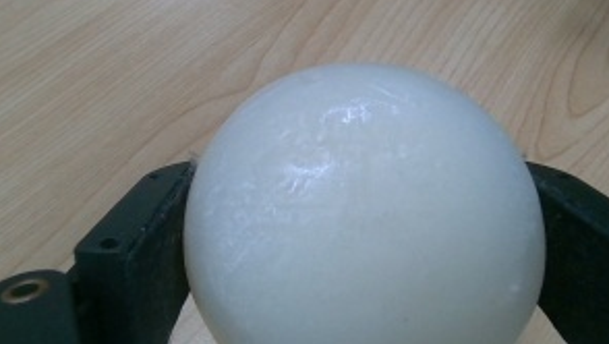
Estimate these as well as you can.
the smooth white plastic ball seen at column 365, row 235 depth (from camera) - 68 mm
real distance the smooth white plastic ball seen at column 365, row 235 to the point at column 98, row 295 - 40 mm
farthest of the point at column 415, row 25 and the point at column 326, row 284 - the point at column 415, row 25
3D distance between the point at column 326, row 284 and the point at column 83, row 280 - 35 mm
the point at column 83, row 280 depth estimate - 66 mm
the point at column 133, row 260 observed depth - 66 mm
depth at the point at column 110, row 5 - 220 mm
